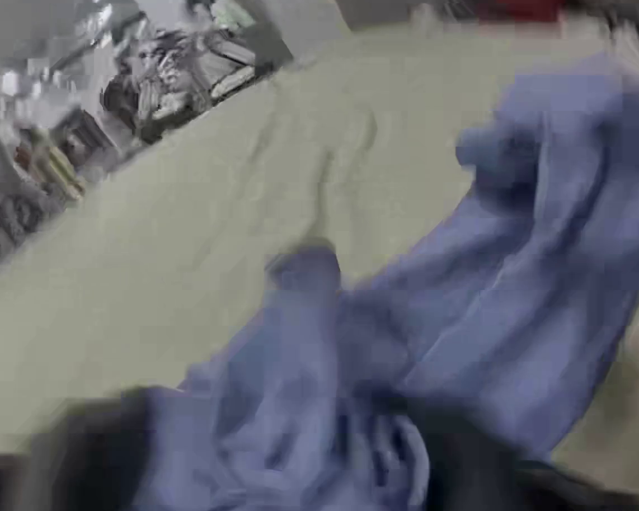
depth of the point at (269,99)
Reply in plain English. -> Maybe 65.2 centimetres.
Where along the depth axis is the point at (98,346), counting from the camera? Reply in plain English. -> The point at (98,346) sits about 23.0 centimetres away.
Tell me the distance between the camera and the point at (271,168). Reply in plain English. -> 37.1 centimetres, roughly.
farther from camera: the point at (365,80) than the point at (140,337)? -> yes
